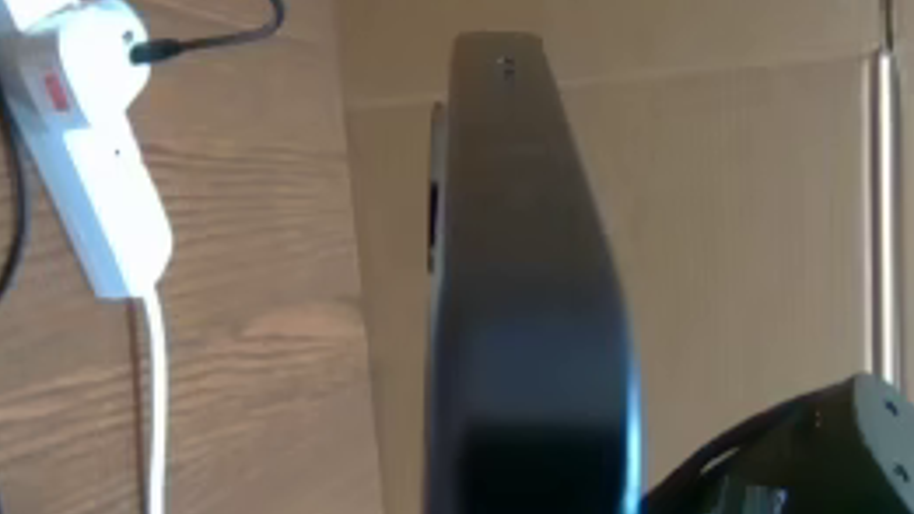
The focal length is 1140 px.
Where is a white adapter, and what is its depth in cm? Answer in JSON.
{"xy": [61, 36], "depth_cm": 50.5}
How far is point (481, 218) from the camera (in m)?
0.070
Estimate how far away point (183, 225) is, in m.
0.709
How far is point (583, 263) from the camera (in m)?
0.065
